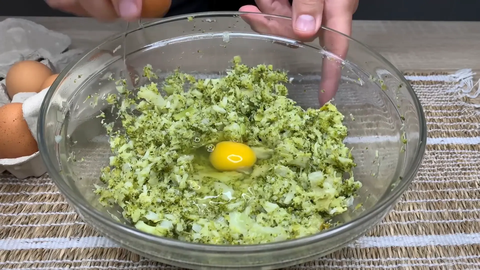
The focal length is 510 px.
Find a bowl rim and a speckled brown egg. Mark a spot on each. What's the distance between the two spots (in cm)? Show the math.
Bowl rim: pixel (230, 248), depth ≈ 30.8 cm
Speckled brown egg: pixel (26, 77), depth ≈ 49.9 cm
Difference across the image ≈ 23.7 cm
Depth difference = 49.9 − 30.8 = 19.1 cm
Distance = √(difference across the image² + depth difference²) = √(23.7² + 19.1²) = 30.4 cm
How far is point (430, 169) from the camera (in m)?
0.46
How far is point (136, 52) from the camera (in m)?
0.47
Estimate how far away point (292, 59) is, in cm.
48.7
